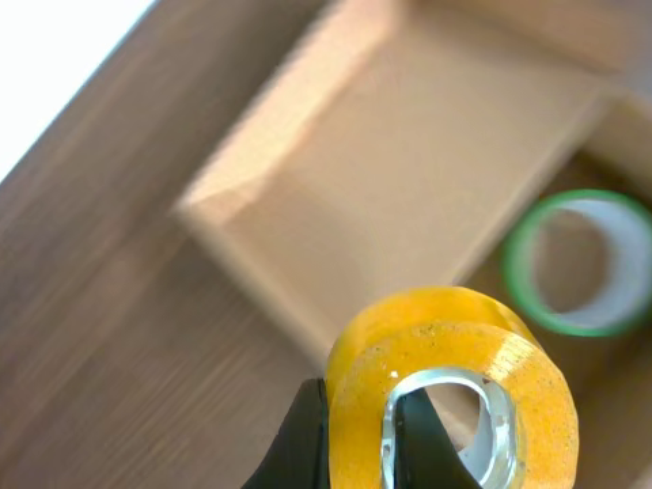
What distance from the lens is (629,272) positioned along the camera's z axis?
271mm

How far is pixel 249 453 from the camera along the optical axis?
1.104 feet

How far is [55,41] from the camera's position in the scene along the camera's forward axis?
0.329 metres

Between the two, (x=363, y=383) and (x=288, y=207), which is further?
(x=288, y=207)

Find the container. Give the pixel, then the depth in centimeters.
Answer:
[393,150], 25.0 centimeters

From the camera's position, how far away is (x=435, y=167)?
239mm

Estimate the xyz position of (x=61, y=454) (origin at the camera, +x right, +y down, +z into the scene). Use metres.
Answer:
(-0.205, 0.164, 0.361)

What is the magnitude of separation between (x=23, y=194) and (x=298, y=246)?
253 mm

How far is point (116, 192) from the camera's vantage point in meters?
0.357

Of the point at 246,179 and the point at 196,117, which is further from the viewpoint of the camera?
the point at 196,117

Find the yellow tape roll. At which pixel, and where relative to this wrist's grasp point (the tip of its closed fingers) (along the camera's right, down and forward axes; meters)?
[501,367], offset (0.025, -0.011, -0.015)

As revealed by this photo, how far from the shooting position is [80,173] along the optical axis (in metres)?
0.363

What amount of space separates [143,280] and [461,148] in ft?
0.841

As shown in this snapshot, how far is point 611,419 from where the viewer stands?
252mm

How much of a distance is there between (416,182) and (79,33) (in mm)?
277

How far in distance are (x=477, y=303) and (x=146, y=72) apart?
349 mm

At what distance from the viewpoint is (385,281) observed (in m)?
0.236

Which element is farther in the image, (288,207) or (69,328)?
(69,328)

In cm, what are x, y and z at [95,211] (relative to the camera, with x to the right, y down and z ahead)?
(-17.8, -2.6, 36.0)
